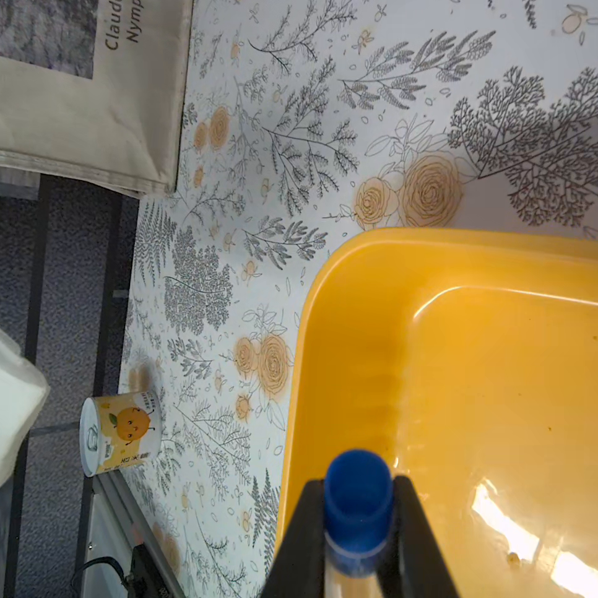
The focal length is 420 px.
Please check if the small printed can at 121,420's width goes beyond 12 centimeters.

no

Depth of the small printed can at 121,420 from the viewer? (Unit: cm) Reply in plain English.

The depth of the small printed can at 121,420 is 42.9 centimeters.

